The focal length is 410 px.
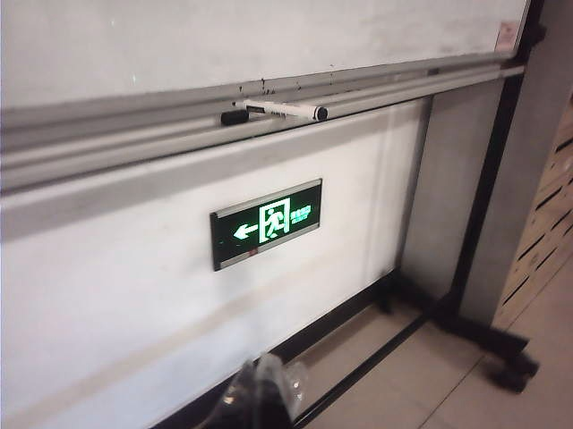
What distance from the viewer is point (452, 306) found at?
1.519 m

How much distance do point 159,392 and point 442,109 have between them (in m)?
1.183

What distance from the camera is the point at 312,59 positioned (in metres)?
0.578

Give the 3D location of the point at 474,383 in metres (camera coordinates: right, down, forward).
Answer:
(0.609, 0.568, 1.377)

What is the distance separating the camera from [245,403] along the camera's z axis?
83 millimetres

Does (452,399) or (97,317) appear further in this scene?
(452,399)

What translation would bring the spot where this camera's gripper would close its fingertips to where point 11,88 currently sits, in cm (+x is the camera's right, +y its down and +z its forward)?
(-23.7, -14.9, 25.9)

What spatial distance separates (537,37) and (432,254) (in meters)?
0.781

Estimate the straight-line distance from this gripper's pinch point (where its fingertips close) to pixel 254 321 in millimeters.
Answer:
1131

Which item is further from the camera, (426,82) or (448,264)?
(448,264)

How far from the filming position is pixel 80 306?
0.788 metres

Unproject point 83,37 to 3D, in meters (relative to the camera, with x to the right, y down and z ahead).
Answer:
(-0.194, -0.164, 0.376)

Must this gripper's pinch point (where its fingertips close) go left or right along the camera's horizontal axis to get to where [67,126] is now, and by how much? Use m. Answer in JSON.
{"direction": "left", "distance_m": 0.207}

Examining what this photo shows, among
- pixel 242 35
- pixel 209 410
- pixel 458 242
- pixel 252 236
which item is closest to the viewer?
pixel 242 35

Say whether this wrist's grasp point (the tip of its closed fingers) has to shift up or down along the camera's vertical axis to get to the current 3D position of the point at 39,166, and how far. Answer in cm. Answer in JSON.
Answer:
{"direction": "up", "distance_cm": 8.2}

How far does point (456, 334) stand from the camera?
153.5 cm

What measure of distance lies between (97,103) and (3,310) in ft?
1.630

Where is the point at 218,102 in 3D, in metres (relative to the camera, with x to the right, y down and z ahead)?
(-0.091, -0.137, 0.492)

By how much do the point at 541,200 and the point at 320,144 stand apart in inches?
29.43

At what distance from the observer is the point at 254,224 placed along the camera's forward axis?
3.387ft

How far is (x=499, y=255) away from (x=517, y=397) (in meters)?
0.469

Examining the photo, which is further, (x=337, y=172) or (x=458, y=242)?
(x=458, y=242)

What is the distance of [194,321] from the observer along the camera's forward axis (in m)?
1.016

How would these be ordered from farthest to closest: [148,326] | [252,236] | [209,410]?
1. [209,410]
2. [252,236]
3. [148,326]

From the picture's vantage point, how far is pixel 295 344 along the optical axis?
138.8cm

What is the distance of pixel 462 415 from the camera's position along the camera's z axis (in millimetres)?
1268

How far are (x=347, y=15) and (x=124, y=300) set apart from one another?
2.261 feet
